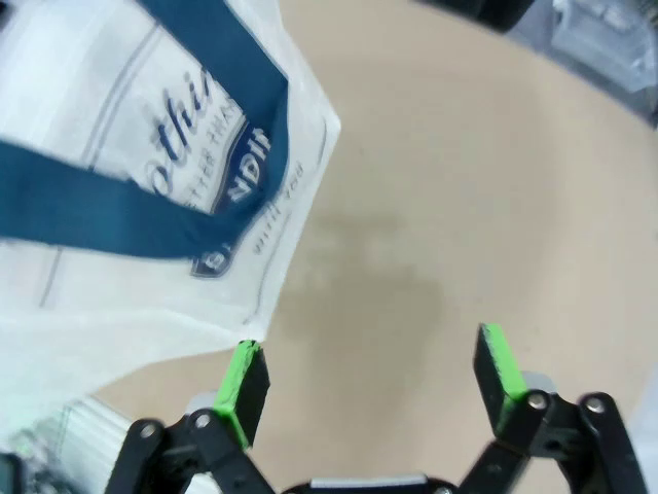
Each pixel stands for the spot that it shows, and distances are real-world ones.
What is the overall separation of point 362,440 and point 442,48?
0.425 m

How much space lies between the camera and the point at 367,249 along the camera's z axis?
0.353 meters

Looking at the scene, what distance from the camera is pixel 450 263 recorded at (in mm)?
351

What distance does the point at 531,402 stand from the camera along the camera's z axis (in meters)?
0.086

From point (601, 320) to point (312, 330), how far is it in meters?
0.321

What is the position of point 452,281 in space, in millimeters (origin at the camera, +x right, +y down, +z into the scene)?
(115, 27, 350)

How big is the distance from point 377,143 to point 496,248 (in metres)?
0.158

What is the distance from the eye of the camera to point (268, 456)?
0.343 m

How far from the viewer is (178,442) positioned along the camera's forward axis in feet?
0.293

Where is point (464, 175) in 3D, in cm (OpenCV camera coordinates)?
(13.0, -7.8, 35.3)

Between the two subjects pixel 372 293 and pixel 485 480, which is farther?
pixel 372 293

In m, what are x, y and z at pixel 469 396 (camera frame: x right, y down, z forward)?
(0.138, 0.145, 0.345)

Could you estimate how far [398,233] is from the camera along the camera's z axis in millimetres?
353

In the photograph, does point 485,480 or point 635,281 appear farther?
point 635,281

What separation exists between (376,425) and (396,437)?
0.083ft

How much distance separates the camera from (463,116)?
14.01 inches

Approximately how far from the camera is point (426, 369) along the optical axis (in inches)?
13.68

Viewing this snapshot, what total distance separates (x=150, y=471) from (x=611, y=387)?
45.4 cm

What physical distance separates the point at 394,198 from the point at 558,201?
0.186 meters

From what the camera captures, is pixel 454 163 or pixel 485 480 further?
pixel 454 163

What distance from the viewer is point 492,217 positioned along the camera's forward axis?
35.2 cm
